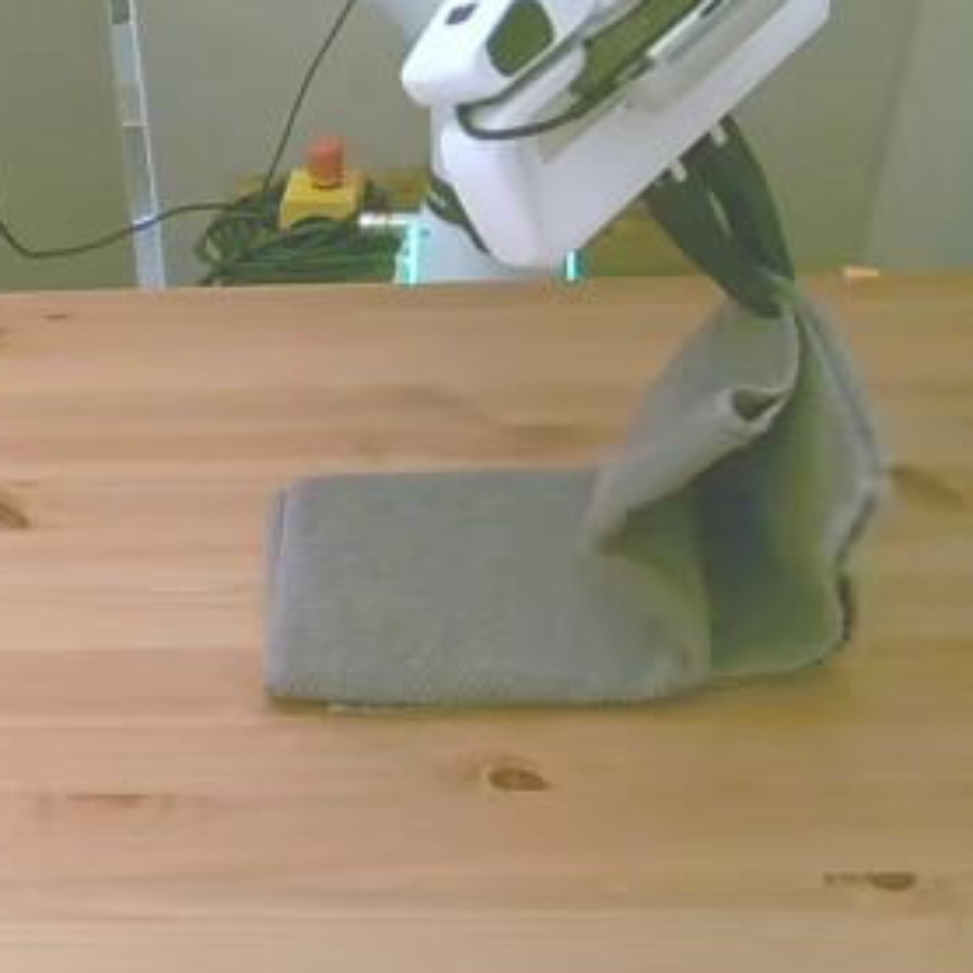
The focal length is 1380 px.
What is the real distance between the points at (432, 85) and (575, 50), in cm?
6.1
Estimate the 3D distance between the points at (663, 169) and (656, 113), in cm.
2.7
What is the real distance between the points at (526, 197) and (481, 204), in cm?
2.1
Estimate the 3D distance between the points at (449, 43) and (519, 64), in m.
0.04
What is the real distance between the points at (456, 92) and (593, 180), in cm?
7.5
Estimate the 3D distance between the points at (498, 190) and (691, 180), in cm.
10.5
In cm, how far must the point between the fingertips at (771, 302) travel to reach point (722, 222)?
5.6
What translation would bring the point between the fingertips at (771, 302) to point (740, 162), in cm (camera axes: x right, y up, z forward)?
-2.5, 6.2, -3.0
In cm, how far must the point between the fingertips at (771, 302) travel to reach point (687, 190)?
8.0
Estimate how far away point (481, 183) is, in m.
0.58
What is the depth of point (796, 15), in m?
0.62
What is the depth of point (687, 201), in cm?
62.4
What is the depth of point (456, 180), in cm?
60.1
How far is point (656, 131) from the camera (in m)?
0.60
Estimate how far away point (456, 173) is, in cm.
59.8
